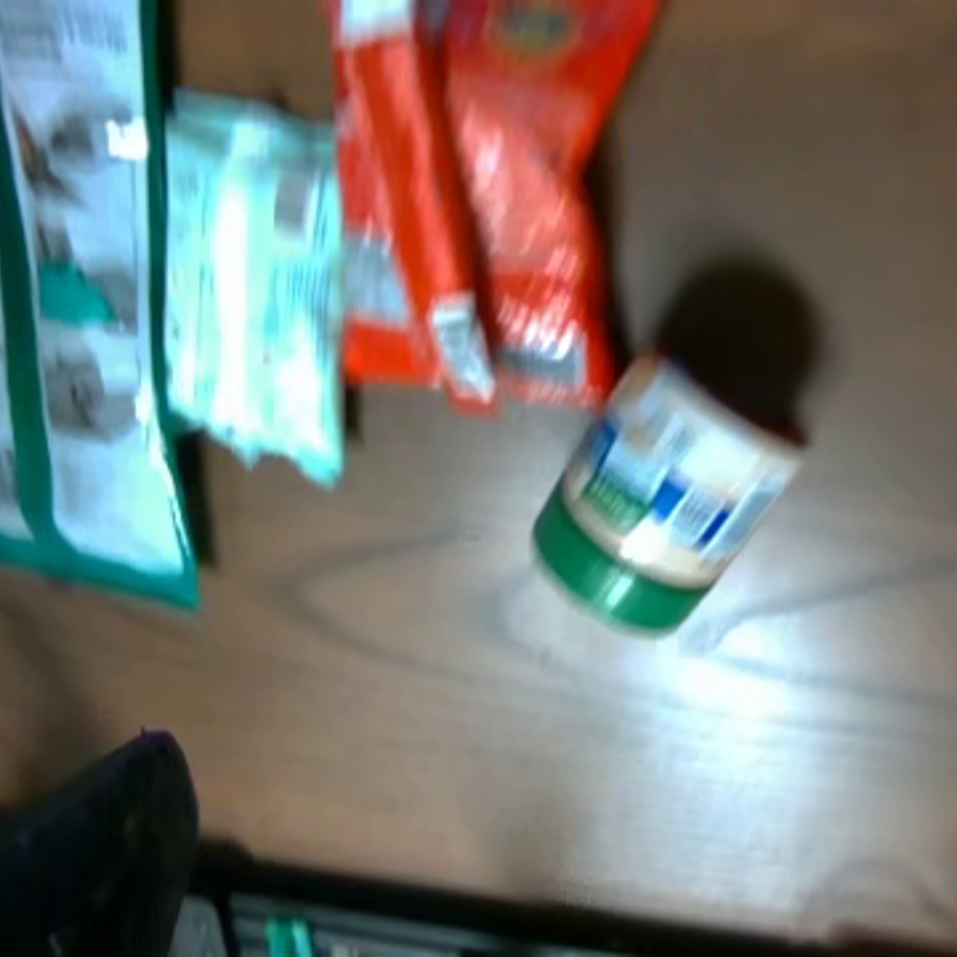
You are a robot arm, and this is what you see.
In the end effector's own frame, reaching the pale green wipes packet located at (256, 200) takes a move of 12.8 cm to the left, 3.2 cm up and 25.0 cm forward.
